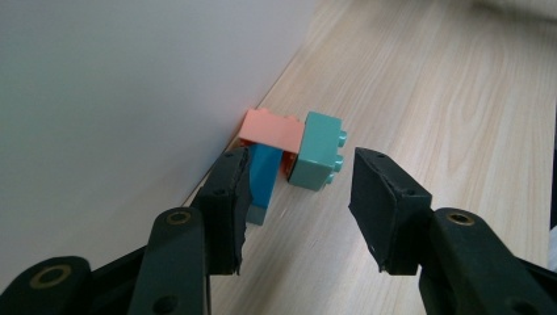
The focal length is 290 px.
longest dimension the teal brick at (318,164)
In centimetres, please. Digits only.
4.2
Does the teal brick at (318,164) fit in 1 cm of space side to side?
No
